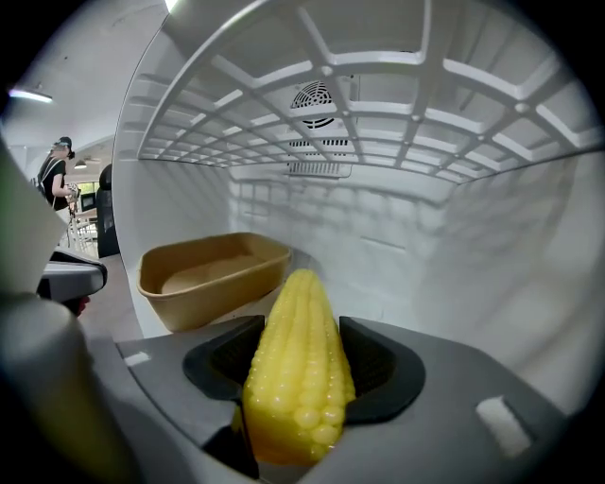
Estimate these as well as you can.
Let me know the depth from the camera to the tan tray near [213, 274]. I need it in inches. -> 6.9 in
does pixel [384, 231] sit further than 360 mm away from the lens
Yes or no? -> no
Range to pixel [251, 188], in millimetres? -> 244 mm
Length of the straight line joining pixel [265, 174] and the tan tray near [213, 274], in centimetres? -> 17.8 cm
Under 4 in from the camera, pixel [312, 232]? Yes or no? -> no
